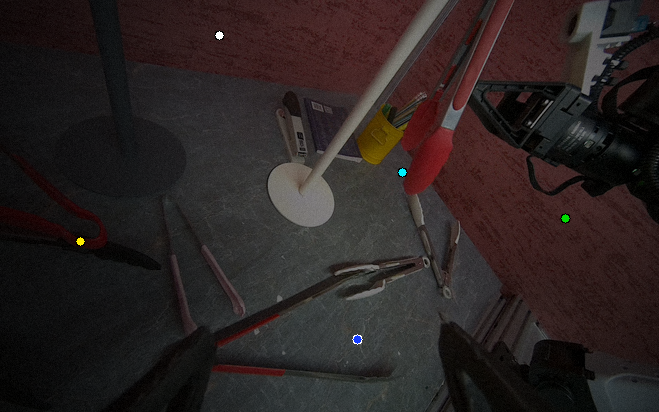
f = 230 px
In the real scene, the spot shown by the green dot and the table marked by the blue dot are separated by 58.8 centimeters, point to point.
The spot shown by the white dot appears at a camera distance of 46.6 centimeters.
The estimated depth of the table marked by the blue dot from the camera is 35.6 centimeters.
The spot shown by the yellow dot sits 22.2 centimeters from the camera.
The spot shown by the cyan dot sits 69.5 centimeters from the camera.
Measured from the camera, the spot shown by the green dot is 55.6 centimeters away.
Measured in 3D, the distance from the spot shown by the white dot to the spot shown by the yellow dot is 42.8 centimeters.
